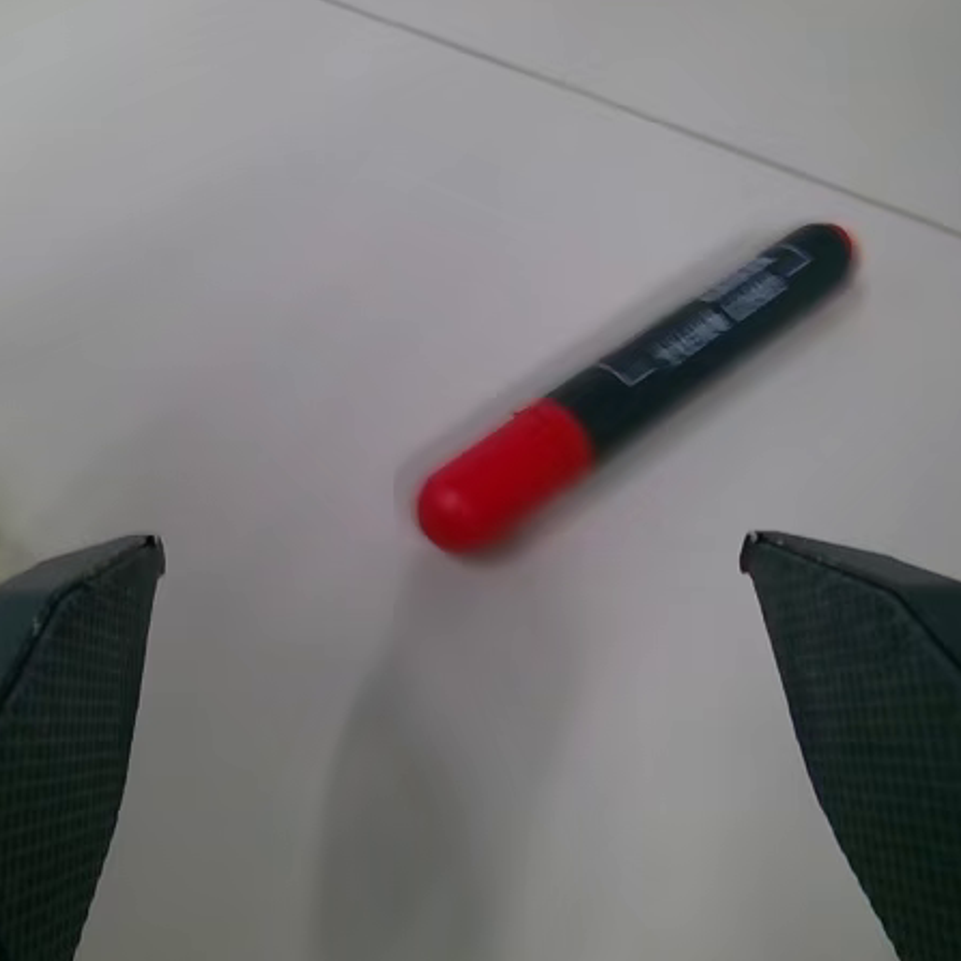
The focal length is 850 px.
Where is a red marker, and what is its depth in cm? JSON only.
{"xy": [476, 499], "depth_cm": 15.2}
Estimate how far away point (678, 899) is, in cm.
11.6
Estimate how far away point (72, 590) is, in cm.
7.4
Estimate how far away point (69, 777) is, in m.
0.072
